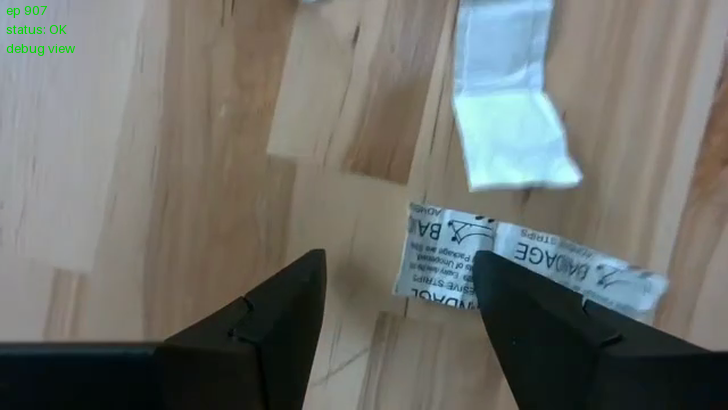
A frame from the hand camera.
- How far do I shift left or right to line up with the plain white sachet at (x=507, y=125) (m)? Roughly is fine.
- 0.03 m right to line up with the plain white sachet at (x=507, y=125).
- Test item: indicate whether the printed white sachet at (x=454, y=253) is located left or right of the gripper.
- The printed white sachet at (x=454, y=253)? right.
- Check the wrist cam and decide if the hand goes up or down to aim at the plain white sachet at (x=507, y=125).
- Up in the wrist-cam view.
